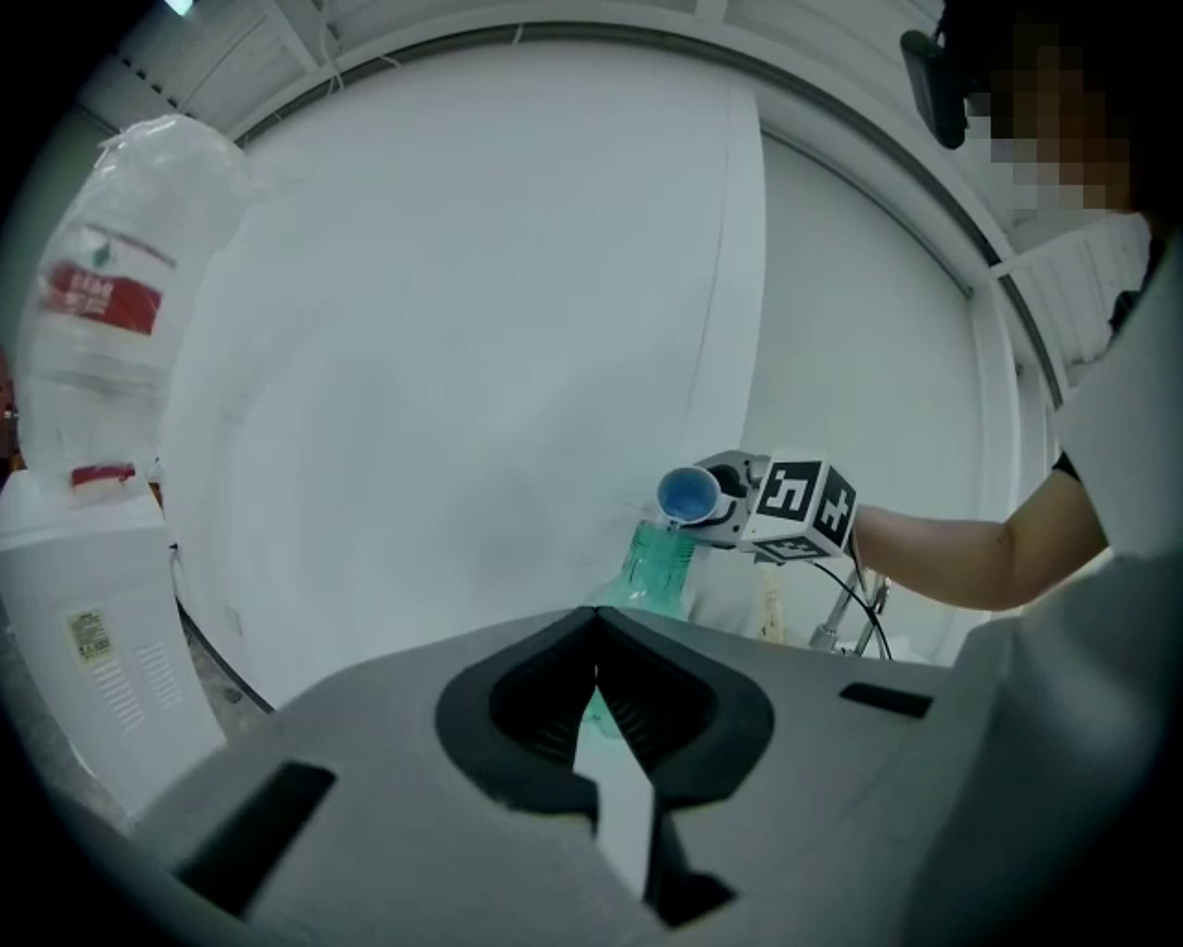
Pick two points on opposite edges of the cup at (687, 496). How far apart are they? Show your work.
True size: about 7.5 cm
Opposite edges: (661, 510), (717, 482)
Apparent size = sqrt((717 - 661)^2 + (510 - 482)^2) = 63 px
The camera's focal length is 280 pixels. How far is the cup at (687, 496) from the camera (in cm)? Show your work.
Depth = focal length * true size / apparent size = 280 * 7.5 / 63 = 33.3 cm
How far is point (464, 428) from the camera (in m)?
0.392
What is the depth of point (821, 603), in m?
0.450
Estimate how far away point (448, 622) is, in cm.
39.6
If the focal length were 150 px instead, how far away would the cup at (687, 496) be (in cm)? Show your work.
Depth = focal length * true size / apparent size = 150 * 7.5 / 63 = 17.9 cm
